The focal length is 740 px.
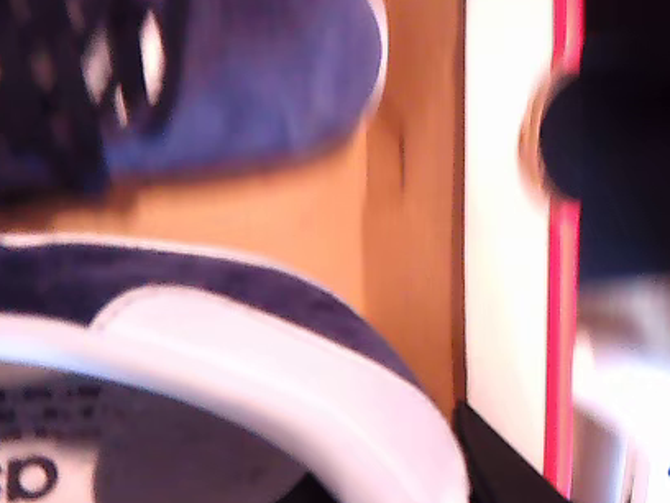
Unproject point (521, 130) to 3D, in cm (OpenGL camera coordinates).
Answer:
(5.2, 3.4, -20.5)

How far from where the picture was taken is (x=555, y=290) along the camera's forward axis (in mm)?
202

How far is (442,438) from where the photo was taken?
94 mm

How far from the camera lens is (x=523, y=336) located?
0.21m

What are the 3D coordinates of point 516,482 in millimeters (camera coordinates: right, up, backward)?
(24, -31, -97)

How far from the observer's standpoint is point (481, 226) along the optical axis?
0.22m

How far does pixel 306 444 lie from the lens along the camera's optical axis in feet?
0.29

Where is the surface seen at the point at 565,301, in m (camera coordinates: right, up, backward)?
(0.064, -0.014, -0.202)

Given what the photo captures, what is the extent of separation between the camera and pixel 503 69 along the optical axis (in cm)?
21.0

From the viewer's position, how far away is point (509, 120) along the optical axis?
207mm

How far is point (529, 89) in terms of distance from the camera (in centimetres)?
20.1

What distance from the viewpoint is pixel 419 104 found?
0.24 metres
